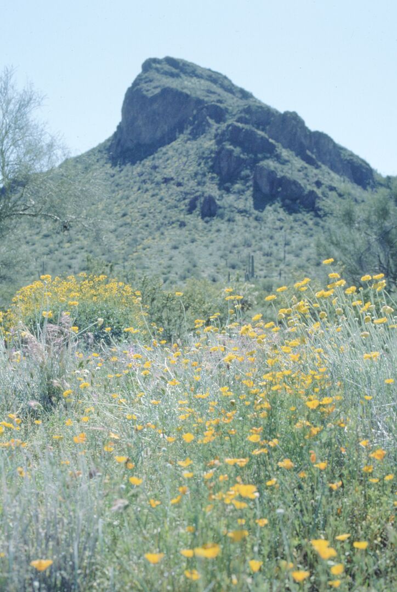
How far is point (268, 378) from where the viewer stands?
3.20 m

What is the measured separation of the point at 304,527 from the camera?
7.77 feet

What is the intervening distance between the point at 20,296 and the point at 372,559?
7.66 m

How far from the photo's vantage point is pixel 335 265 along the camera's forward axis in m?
21.5

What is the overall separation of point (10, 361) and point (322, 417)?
11.1ft

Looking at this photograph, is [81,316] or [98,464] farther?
[81,316]

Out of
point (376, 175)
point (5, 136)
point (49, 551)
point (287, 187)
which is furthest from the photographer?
point (287, 187)

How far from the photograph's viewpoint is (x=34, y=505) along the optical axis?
84.2 inches

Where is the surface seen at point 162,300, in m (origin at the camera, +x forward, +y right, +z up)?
(12.12, -0.79, -0.09)

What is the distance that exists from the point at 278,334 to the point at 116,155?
52.9 meters

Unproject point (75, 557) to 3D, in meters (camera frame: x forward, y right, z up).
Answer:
(1.80, -0.40, -0.85)

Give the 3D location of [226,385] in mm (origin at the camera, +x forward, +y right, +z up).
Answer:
(3988, 198, -642)

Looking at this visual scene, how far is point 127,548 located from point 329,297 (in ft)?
13.3

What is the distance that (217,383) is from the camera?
4086 millimetres

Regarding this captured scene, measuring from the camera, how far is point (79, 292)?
8844 mm

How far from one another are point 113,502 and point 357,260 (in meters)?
19.8

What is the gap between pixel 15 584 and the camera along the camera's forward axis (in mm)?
1819

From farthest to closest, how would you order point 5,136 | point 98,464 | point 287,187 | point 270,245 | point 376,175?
point 287,187
point 270,245
point 376,175
point 5,136
point 98,464

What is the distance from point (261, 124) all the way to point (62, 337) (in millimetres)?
54275

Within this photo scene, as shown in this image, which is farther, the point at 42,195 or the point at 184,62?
the point at 184,62

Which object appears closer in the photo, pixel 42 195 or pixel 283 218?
pixel 42 195

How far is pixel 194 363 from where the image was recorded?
4578 mm

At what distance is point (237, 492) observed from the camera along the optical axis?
2.15 metres
